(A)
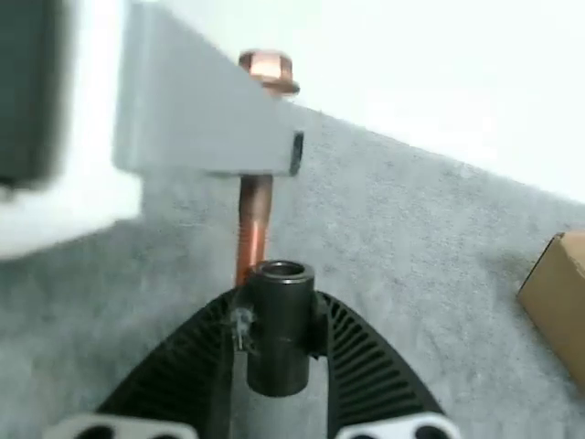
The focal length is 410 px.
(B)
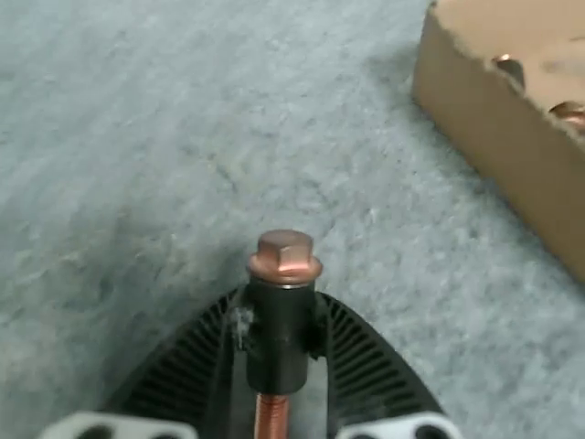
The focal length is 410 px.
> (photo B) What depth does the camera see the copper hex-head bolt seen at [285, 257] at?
10.3cm.
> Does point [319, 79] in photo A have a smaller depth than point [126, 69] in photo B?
No.
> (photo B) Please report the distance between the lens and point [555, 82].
22.1cm.
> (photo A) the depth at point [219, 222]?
26.2cm.
